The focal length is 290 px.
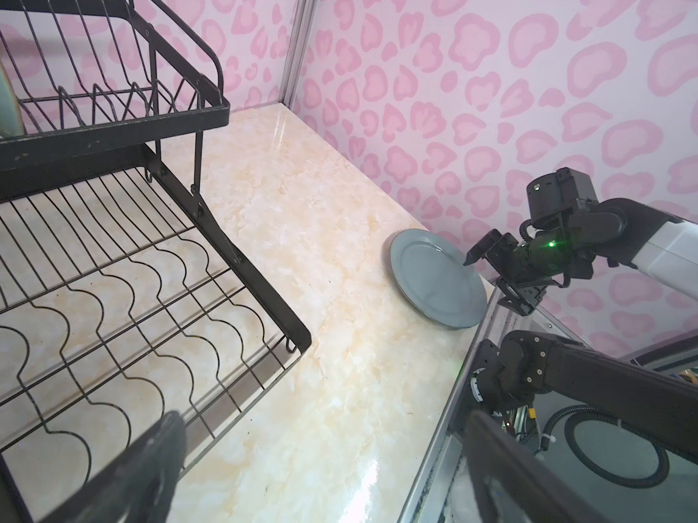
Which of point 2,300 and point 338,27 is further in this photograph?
point 338,27

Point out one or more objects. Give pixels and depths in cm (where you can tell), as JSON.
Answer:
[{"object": "plain grey-blue plate", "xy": [435, 276], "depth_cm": 63.9}, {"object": "black wire dish rack", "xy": [96, 132]}]

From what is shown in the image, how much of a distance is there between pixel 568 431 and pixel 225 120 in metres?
0.67

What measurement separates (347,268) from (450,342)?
0.23 m

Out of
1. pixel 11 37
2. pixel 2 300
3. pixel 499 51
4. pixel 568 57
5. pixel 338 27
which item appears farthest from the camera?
pixel 338 27

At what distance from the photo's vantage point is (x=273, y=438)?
1.140 ft

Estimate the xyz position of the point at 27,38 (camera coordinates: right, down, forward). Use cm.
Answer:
(-43.9, -28.5, 35.7)

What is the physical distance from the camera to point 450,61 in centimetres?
61.2

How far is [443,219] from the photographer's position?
0.77 meters

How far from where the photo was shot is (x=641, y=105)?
0.51 metres

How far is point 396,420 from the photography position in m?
0.43

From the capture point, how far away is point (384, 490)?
14.51 inches

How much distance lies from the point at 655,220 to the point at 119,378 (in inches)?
23.13

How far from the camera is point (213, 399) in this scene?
0.34 metres

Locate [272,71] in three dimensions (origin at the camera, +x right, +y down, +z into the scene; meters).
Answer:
(-0.203, -0.461, 0.743)

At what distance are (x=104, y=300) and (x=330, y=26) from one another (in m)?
0.72

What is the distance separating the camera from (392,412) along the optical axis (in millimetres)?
429

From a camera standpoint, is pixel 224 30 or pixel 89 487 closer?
pixel 89 487
